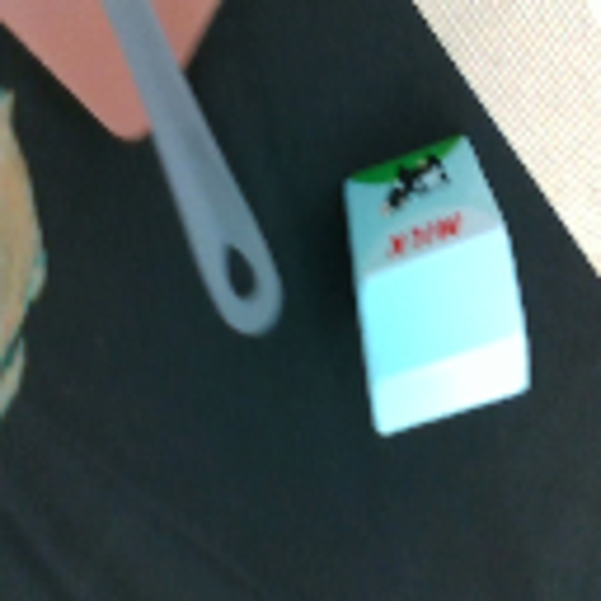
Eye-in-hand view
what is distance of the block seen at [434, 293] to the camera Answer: 0.195 m.
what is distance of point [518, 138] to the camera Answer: 0.211 m.
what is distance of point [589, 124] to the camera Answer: 0.209 m.
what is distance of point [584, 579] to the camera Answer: 0.294 m.
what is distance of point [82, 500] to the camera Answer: 0.272 m.
